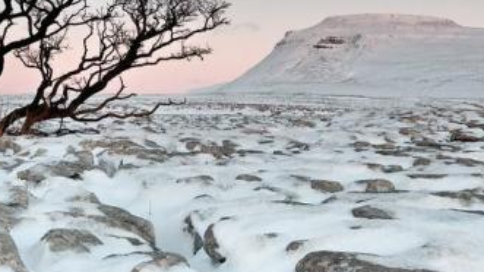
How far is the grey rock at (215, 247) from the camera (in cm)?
456.4
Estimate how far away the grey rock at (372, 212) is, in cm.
482.4
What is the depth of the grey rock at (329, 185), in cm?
662.1
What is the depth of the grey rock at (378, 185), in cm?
650.8
